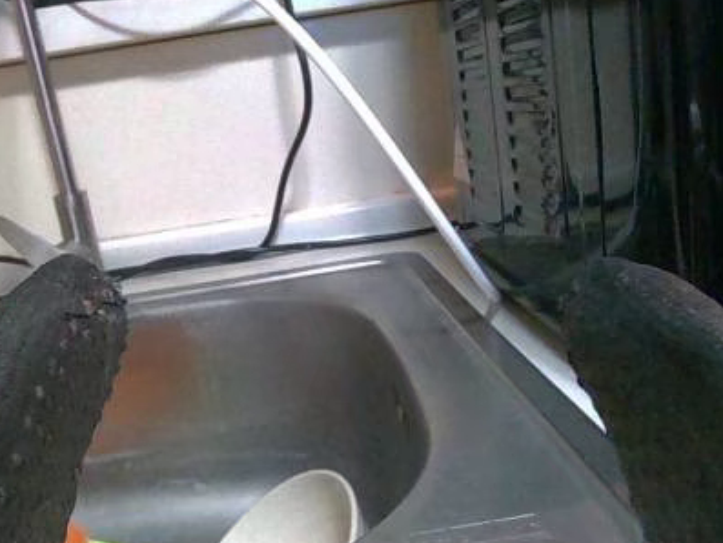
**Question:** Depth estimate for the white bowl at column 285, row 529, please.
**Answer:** 45.8cm

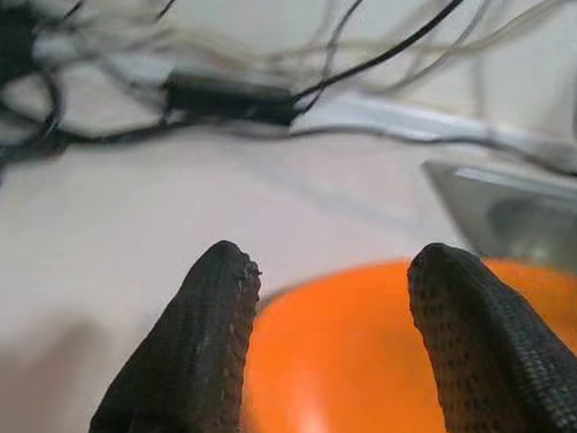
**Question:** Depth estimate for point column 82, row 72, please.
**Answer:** 48.5cm

